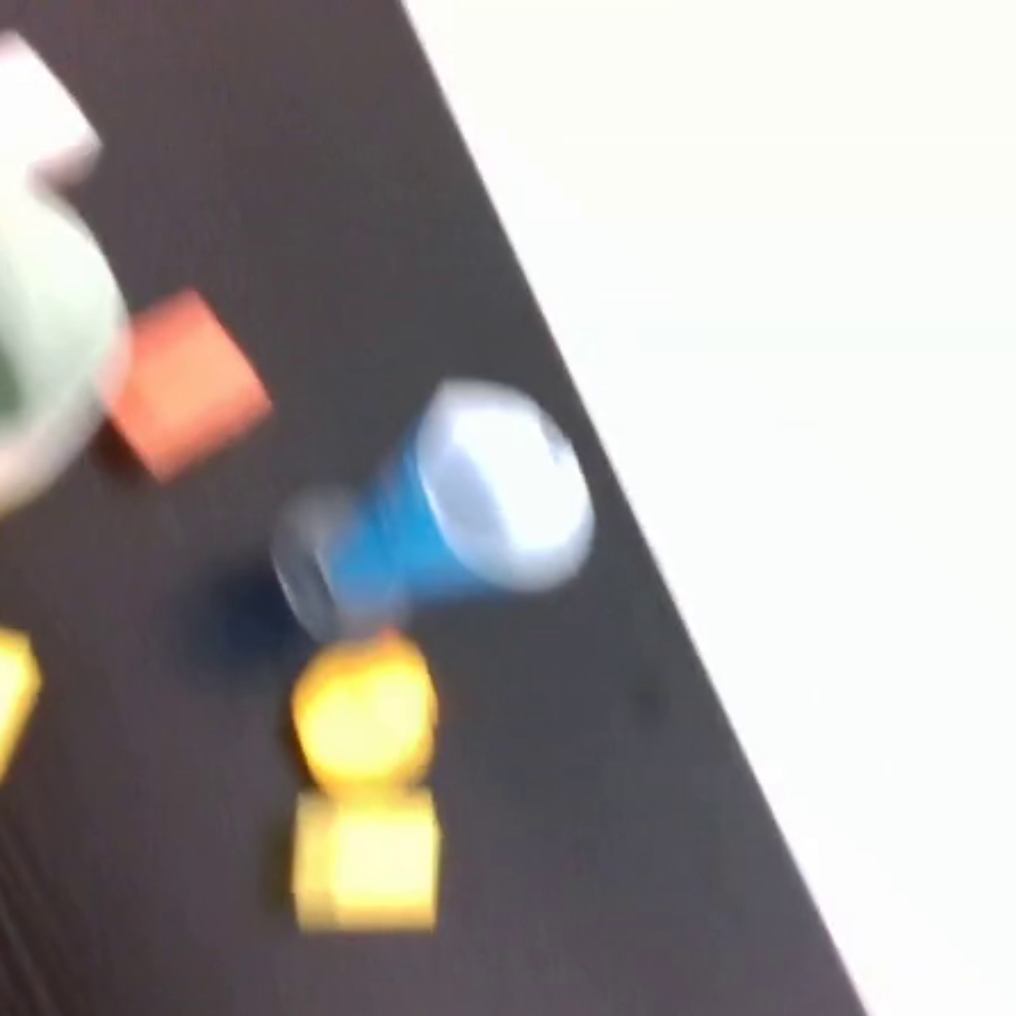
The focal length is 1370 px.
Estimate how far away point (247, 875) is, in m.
0.489
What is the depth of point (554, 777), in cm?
57.3
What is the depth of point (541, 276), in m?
0.622
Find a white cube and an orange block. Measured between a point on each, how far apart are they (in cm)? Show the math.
White cube: at (17, 126), depth: about 49.9 cm
Orange block: at (194, 392), depth: about 51.5 cm
Difference in the image plane: about 11.1 cm
Depth difference = 51.5 - 49.9 = 1.6 cm
Straight-line distance = sqrt(difference in the image plane^2 + depth difference^2) = sqrt(11.1^2 + 1.6^2) = 11.2 cm
